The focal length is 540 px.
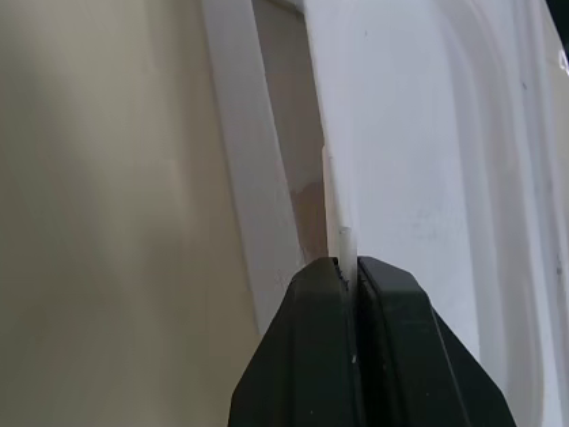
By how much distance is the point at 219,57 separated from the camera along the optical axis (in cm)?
18.0

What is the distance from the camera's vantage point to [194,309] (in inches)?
5.87

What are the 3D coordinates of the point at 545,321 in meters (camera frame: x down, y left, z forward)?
(0.037, -0.088, 0.177)

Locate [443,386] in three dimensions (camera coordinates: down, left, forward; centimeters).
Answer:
(2.1, -1.9, 6.3)

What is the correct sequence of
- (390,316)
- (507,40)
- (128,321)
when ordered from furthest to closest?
(507,40), (128,321), (390,316)

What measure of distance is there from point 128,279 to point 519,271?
127 millimetres

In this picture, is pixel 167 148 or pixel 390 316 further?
pixel 167 148

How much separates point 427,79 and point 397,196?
45 millimetres

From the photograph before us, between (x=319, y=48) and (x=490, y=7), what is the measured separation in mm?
109

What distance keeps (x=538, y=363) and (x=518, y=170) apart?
2.57 inches

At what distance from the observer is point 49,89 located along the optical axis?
13.6 centimetres

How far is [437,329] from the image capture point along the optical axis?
0.235ft

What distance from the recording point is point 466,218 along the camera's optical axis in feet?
0.563

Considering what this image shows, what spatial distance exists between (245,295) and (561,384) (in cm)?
11.3

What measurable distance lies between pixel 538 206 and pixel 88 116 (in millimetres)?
150

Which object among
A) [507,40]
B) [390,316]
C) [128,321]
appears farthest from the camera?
[507,40]

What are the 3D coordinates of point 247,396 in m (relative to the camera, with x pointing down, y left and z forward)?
(0.022, 0.004, 0.065)

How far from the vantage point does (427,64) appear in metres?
0.167

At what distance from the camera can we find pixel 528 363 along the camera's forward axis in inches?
6.86

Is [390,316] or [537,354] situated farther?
[537,354]

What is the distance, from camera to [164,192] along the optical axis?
6.05 inches

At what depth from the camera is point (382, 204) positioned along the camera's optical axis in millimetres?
139
